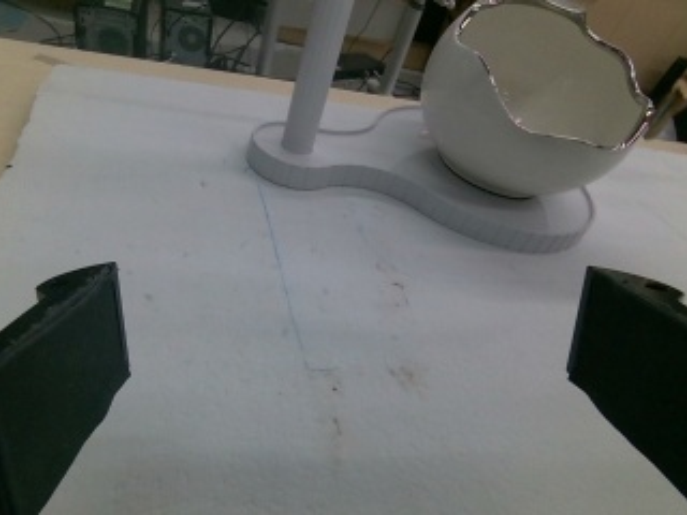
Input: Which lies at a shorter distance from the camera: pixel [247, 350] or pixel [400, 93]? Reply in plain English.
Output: Of pixel [247, 350] and pixel [400, 93], the lower depth value goes to pixel [247, 350].
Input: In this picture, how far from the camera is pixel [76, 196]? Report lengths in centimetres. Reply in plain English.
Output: The distance from the camera to pixel [76, 196] is 22.4 cm.
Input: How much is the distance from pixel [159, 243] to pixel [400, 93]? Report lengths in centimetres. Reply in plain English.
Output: A string stretched from pixel [159, 243] to pixel [400, 93] would measure 225.2 cm.
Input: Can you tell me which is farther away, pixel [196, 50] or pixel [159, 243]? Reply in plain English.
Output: Of pixel [196, 50] and pixel [159, 243], the one sitting further away is pixel [196, 50].
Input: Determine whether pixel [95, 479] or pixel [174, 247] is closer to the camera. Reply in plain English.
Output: The nearer to the camera, of pixel [95, 479] and pixel [174, 247], is pixel [95, 479].
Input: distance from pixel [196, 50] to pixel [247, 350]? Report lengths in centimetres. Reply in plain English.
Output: The estimated distance from pixel [247, 350] to pixel [196, 50] is 154.9 cm.
